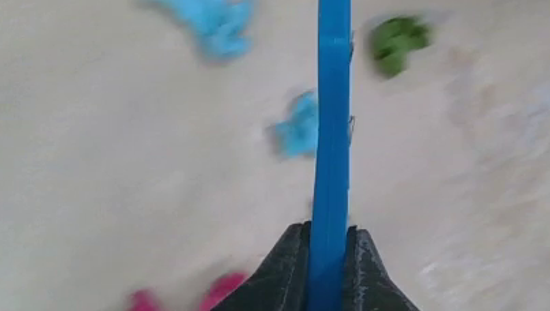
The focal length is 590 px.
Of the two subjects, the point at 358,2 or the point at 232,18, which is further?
the point at 358,2

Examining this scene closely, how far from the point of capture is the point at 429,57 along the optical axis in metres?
0.403

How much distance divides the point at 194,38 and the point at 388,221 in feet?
0.560

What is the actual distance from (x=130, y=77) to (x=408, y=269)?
21.5 centimetres

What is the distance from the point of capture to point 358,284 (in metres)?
0.101

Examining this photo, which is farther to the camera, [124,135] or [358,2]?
[358,2]

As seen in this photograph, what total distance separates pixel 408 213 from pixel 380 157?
43mm

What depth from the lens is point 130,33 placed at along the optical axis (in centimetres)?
35.8

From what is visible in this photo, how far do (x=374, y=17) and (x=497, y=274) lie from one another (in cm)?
20.3

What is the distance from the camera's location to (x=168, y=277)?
35.4 centimetres

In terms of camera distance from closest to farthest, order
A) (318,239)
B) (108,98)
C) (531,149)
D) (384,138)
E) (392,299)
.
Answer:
(392,299) → (318,239) → (108,98) → (384,138) → (531,149)

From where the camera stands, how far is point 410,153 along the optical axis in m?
0.395

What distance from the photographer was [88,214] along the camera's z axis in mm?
347

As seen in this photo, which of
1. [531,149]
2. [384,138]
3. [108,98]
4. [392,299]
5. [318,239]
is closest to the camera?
[392,299]

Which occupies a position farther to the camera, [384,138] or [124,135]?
[384,138]

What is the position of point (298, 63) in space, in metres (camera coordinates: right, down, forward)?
(0.016, -0.060, 0.380)

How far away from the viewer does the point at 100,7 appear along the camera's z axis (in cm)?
35.5

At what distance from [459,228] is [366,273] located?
12.42 inches

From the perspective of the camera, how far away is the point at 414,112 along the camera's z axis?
397 millimetres

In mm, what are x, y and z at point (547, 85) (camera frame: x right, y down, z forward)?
(210, -54, 426)

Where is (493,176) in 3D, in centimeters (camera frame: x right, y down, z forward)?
(15.9, 1.6, 40.9)

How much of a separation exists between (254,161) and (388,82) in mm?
107

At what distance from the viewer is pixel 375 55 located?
388mm
